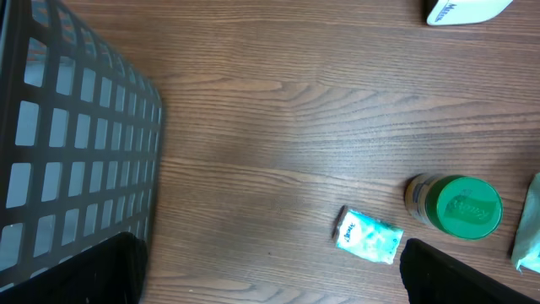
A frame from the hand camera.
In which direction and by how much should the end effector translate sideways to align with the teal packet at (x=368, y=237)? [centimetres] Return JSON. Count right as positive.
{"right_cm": 12.2}
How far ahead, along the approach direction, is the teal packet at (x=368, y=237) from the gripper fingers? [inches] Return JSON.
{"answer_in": 7.5}
